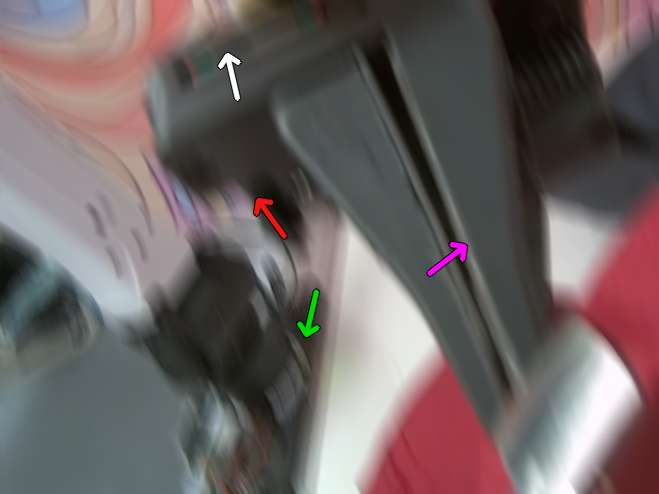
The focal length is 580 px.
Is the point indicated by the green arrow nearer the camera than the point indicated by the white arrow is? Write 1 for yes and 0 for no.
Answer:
0
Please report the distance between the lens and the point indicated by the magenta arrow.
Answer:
Its depth is about 10.5 cm.
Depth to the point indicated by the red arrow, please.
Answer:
Around 15.5 cm.
